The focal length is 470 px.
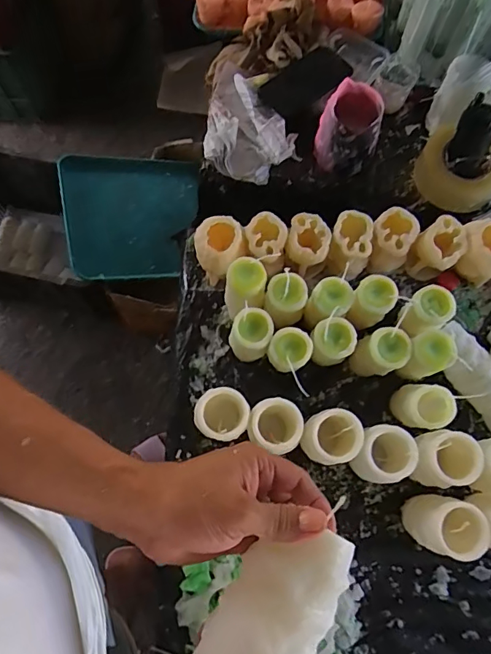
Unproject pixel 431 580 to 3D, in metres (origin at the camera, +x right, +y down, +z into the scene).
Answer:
(0.239, 0.326, 0.599)

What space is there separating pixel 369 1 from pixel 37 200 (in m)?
1.201

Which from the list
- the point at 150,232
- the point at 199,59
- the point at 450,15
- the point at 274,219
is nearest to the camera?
the point at 274,219

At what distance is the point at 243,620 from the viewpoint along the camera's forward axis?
0.302m

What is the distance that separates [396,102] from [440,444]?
1.919 feet

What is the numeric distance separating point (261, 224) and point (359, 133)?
0.663 ft

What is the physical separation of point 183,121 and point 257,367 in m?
1.329

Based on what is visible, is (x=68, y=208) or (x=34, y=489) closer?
(x=34, y=489)

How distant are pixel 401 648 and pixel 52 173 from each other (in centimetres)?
147.2

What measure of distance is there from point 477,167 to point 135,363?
107.6 centimetres

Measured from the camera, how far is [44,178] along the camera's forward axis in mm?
1471

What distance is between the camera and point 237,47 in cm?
83.8

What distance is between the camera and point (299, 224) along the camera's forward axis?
2.166 feet

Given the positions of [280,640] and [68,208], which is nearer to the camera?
[280,640]

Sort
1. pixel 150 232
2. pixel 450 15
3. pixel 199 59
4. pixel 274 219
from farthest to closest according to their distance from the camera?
pixel 199 59, pixel 150 232, pixel 450 15, pixel 274 219

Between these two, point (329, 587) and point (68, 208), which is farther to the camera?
point (68, 208)

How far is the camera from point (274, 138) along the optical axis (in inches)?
29.15

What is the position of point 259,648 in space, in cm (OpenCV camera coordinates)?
(0.9, 19.9, 28.8)

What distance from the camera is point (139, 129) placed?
5.737ft

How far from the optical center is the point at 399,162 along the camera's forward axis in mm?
800

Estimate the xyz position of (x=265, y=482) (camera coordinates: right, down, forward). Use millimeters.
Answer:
(14, 113, 337)

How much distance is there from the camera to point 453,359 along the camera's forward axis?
57.4cm

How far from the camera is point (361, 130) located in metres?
0.679
